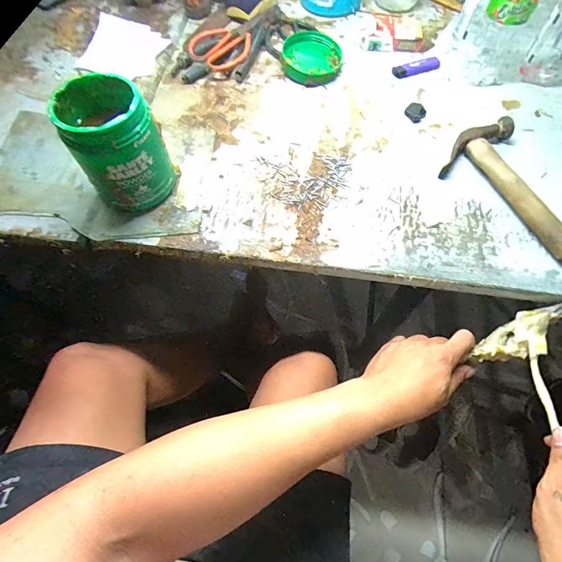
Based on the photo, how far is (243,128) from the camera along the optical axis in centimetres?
52.1

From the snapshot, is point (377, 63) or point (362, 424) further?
point (377, 63)

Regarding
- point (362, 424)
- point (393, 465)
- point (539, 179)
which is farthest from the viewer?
point (393, 465)

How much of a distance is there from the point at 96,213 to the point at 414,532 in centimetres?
93.8

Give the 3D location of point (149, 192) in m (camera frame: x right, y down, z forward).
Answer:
(-0.160, -0.107, 0.430)

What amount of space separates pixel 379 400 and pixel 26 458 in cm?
41.8

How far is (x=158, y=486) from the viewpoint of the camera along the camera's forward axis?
248 mm

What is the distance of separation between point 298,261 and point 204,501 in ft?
0.841

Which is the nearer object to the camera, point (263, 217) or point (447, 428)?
point (263, 217)

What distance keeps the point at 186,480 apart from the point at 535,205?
1.537 ft

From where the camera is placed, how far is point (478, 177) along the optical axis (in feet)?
1.524

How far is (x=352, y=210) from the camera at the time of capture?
453 millimetres

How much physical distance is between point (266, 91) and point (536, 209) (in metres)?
0.411

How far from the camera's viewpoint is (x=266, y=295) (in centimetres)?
106.2

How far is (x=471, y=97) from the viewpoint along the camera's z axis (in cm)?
53.9

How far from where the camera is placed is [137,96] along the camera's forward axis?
0.356 meters

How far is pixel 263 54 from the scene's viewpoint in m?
0.585

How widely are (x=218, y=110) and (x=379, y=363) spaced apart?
428mm

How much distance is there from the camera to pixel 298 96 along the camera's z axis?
1.780 ft

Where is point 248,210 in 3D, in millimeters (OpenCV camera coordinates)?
(-42, -91, 457)

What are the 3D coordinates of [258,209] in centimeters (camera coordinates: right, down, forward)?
(-2.9, -9.3, 45.7)

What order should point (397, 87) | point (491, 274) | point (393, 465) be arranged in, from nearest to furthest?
point (491, 274)
point (397, 87)
point (393, 465)

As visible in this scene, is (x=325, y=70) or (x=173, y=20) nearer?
(x=325, y=70)
